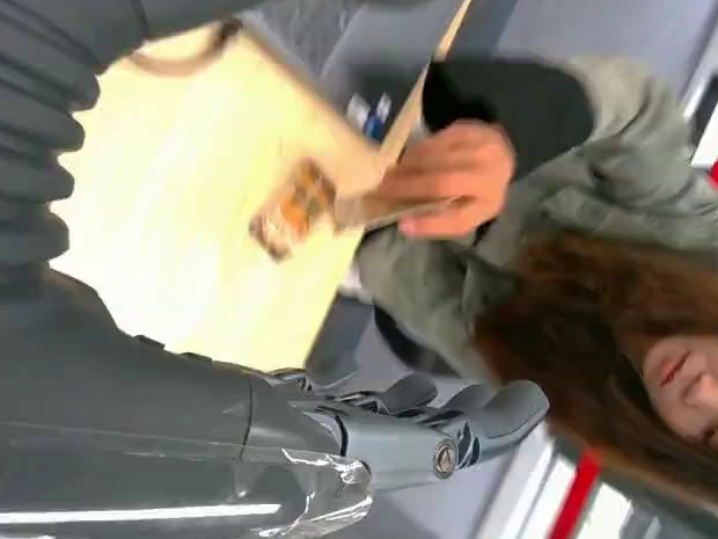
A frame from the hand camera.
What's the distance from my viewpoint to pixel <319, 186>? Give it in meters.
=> 0.530
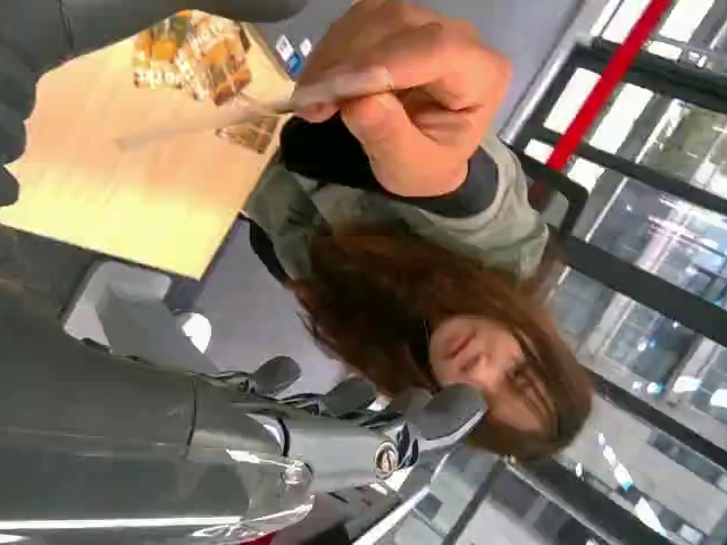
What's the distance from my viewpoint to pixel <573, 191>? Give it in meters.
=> 1.133
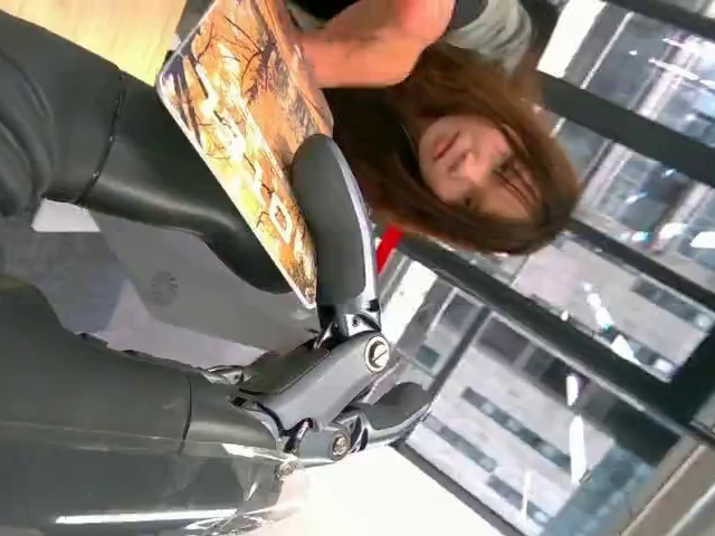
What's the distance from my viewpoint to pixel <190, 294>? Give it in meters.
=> 1.252
